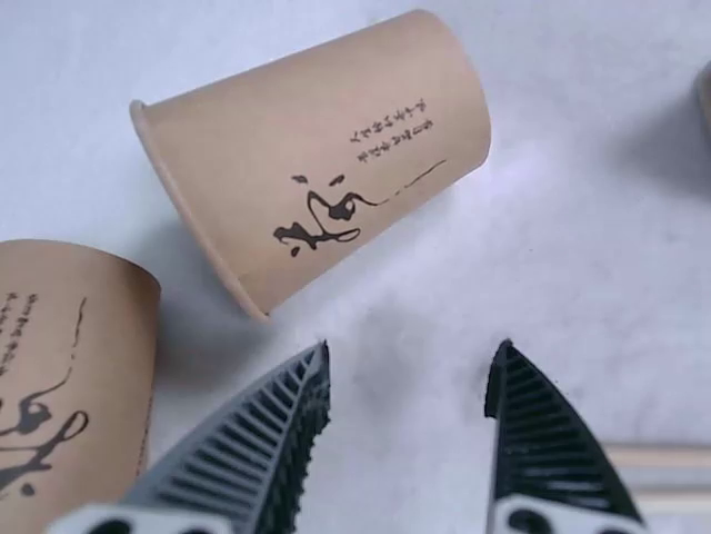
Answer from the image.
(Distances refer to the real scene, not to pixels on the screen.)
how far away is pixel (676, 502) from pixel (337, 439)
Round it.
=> 0.09 meters.
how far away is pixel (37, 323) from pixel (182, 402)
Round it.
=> 0.06 meters.
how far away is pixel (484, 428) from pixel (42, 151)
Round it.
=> 0.22 meters.
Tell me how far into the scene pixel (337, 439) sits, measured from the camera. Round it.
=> 0.16 meters.
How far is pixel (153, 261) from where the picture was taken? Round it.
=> 0.20 meters.
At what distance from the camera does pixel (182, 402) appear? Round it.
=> 0.18 meters.
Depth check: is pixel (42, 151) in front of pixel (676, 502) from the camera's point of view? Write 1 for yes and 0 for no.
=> 0
